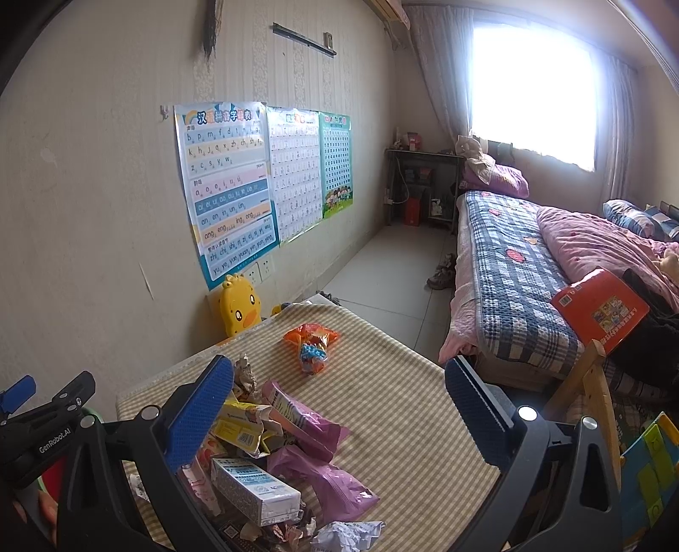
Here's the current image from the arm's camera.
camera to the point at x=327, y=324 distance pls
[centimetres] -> approx. 53.6 cm
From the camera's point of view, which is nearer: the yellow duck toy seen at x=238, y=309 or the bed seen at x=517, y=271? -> the bed
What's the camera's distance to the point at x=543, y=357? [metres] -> approx. 0.394 m
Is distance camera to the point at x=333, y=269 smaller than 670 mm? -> no
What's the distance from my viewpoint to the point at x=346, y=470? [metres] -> approx. 0.280 m
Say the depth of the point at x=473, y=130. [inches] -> approx. 77.8 in
